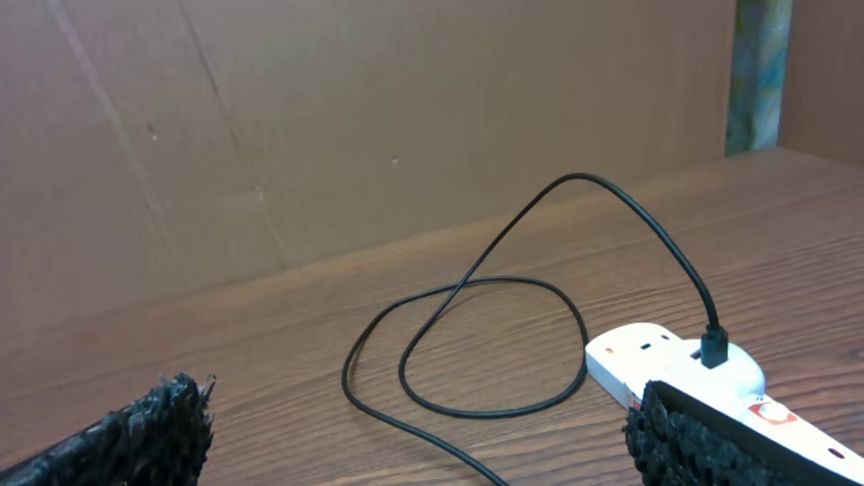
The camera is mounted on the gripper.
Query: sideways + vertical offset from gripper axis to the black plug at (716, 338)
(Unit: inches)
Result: Move the gripper 6.2 inches to the right and 3.0 inches down.
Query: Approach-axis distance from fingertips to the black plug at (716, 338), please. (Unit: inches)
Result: Something like 4.9 inches.
